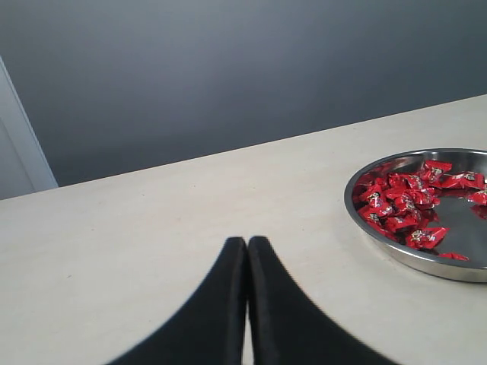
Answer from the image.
the red candy at (x=428, y=237) left-right offset relative to the gripper (inches; positive means left): -8
forward gap from the jaw tips along the approach axis to the wide shallow steel bowl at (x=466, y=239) (inches): 10
the wide shallow steel bowl left-right relation to gripper: right
the red candy at (x=428, y=237) ahead of fingertips along the gripper's axis (inches): 10
